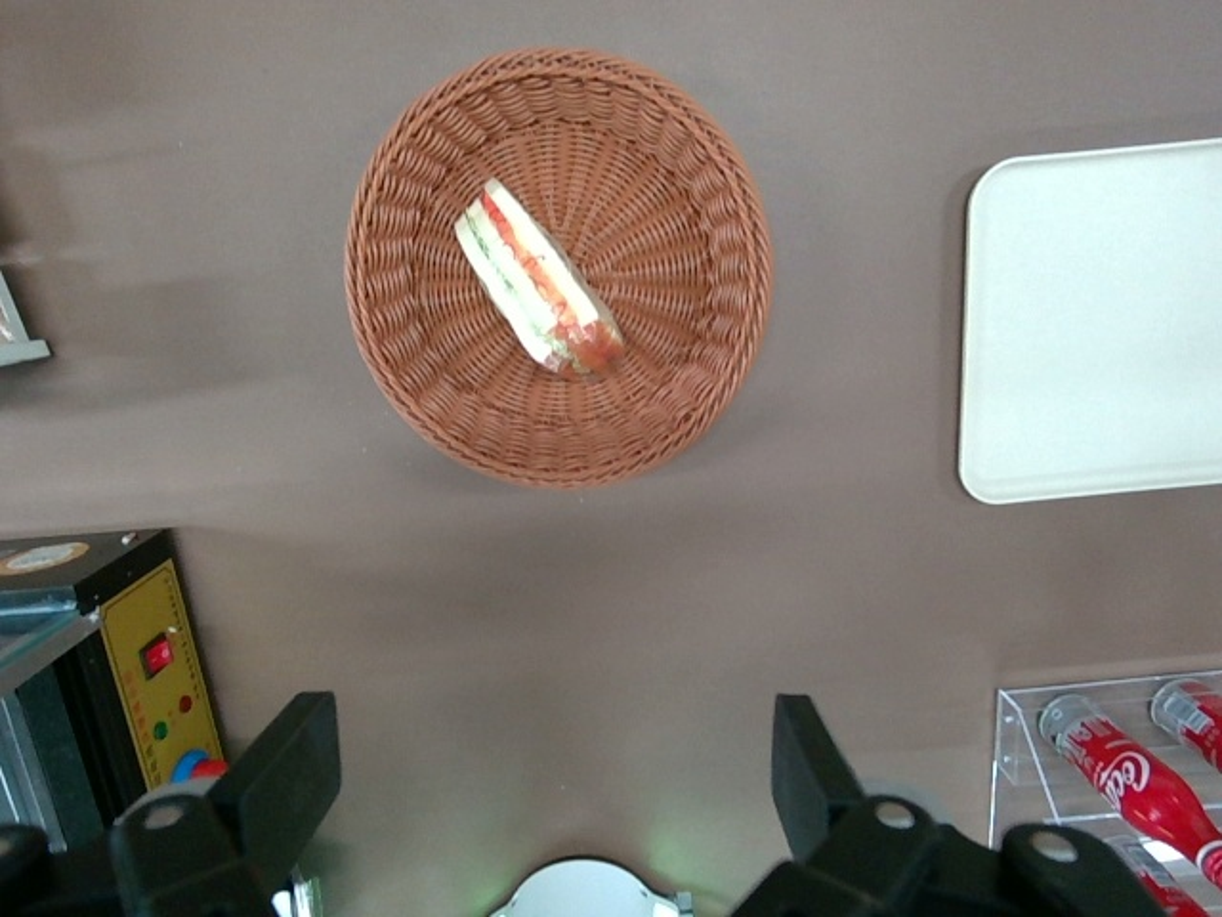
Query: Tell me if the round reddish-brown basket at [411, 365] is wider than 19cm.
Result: Yep.
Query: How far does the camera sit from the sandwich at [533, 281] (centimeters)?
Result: The sandwich at [533, 281] sits about 46.7cm away.
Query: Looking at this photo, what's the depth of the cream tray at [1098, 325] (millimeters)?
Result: The depth is 571mm.
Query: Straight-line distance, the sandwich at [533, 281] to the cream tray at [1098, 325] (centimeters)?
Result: About 44.0cm, straight-line.
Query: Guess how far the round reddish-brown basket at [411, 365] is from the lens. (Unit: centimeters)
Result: Looks like 54.3cm.
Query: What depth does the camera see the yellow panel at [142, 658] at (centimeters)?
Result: 55.2cm or so.
